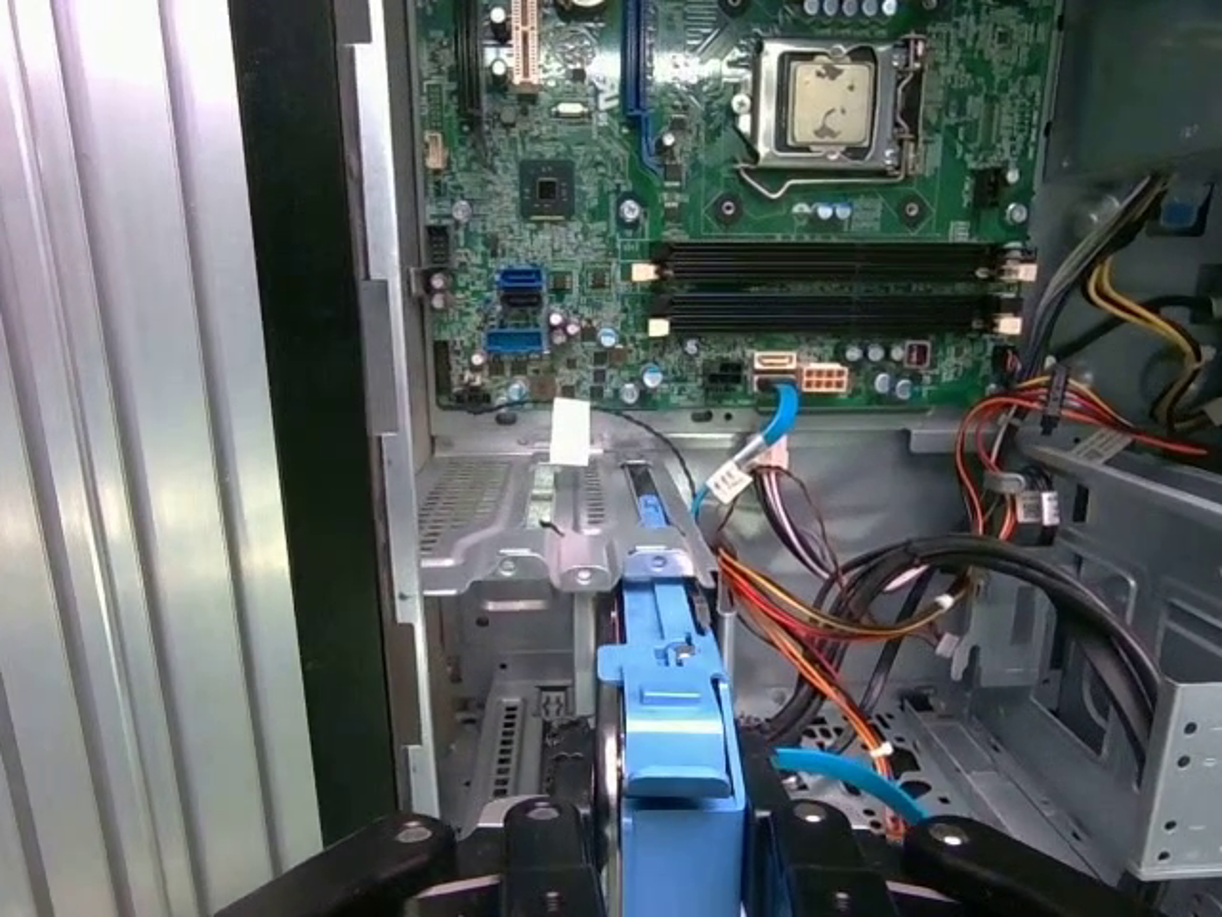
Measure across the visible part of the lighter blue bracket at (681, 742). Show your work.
True size ≈ 2.0 cm
Edges: (624, 749), (736, 737)
Size in the image = √((736 - 624)² + (749 - 737)²) = 113 px
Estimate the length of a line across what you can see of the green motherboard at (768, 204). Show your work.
True size ≈ 24.2 cm
Edges: (426, 204), (1030, 204)
Size in the image = 1030 - 426 = 604 px
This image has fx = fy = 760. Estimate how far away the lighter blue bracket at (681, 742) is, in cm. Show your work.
Distance from the camera = focal length · true size / size in the image = 760 · 2.0 / 113 = 13.5 cm
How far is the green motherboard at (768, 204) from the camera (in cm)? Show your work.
Distance from the camera = focal length · true size / size in the image = 760 · 24.2 / 604 = 30.5 cm
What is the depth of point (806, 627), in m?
0.28
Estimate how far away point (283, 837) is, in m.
0.38
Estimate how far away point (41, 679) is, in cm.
34.7
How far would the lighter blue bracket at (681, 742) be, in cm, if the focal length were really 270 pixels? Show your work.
Distance from the camera = focal length · true size / size in the image = 270 · 2.0 / 113 = 4.8 cm
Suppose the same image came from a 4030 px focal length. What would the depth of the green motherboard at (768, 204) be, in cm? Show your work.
Distance from the camera = focal length · true size / size in the image = 4030 · 24.2 / 604 = 161.5 cm
